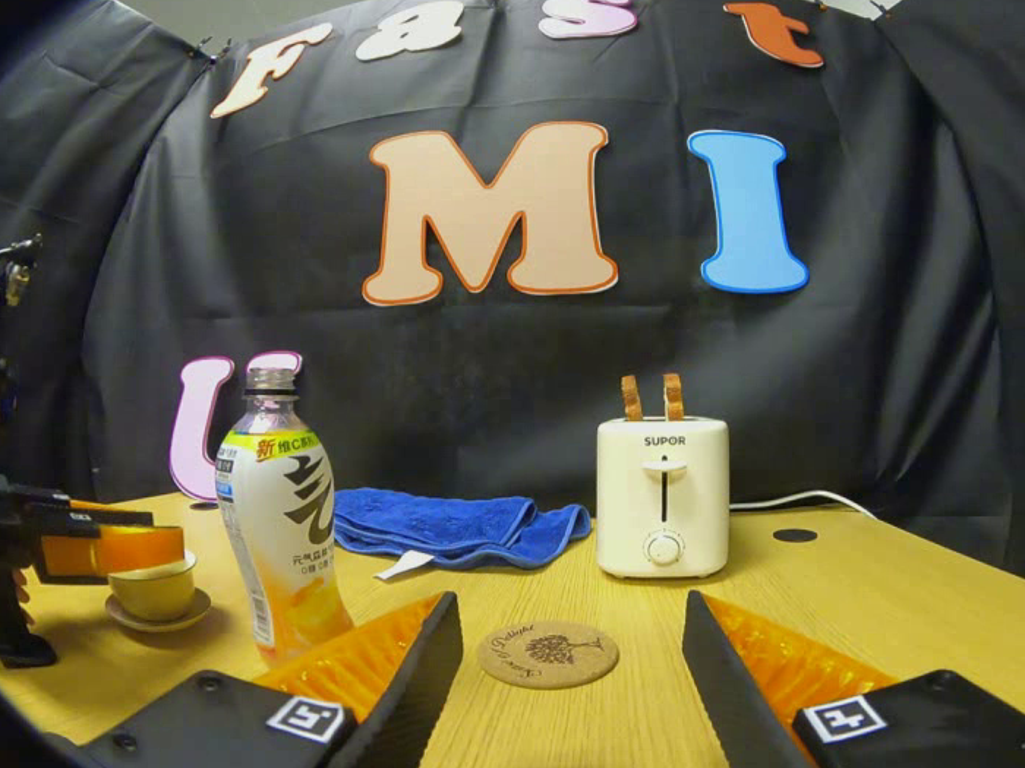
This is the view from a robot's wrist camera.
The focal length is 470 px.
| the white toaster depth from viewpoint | 0.44 m |
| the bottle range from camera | 0.20 m |
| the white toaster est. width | 0.13 m |
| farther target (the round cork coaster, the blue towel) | the blue towel |
